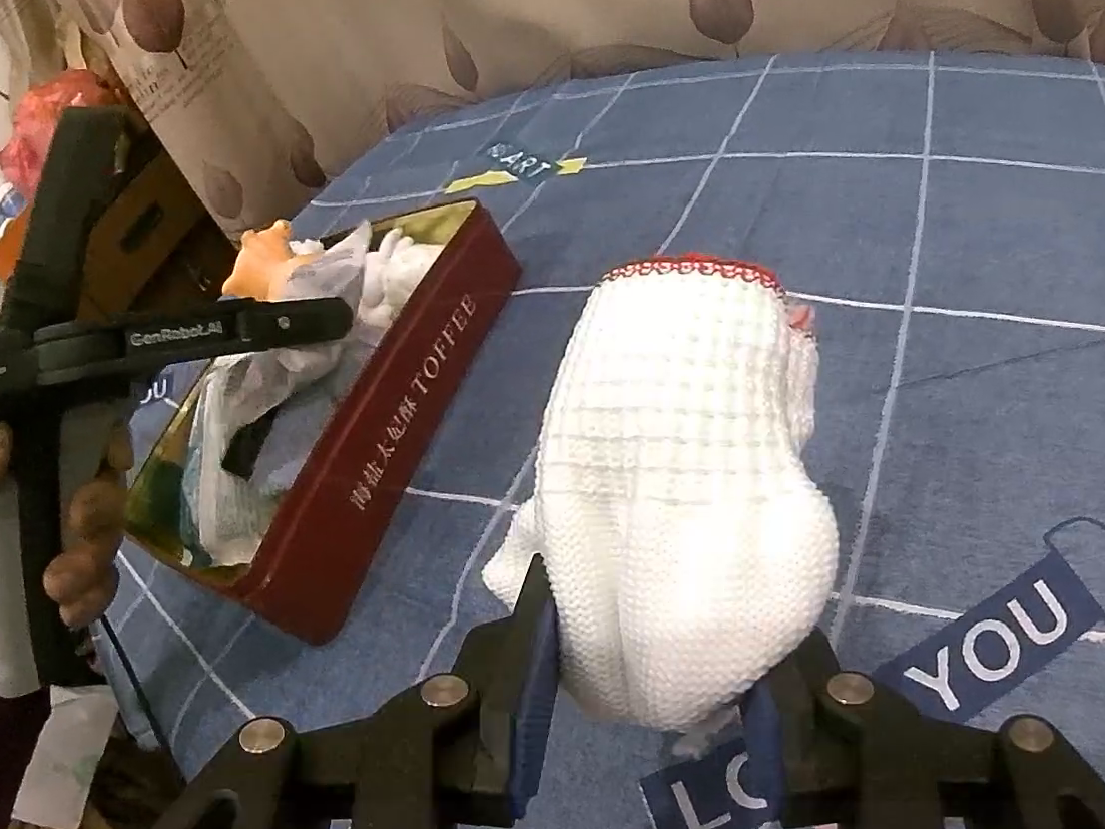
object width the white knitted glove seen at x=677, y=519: 2 in.
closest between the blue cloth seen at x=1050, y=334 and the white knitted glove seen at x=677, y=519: The white knitted glove.
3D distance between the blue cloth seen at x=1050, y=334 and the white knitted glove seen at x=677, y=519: 8 in.
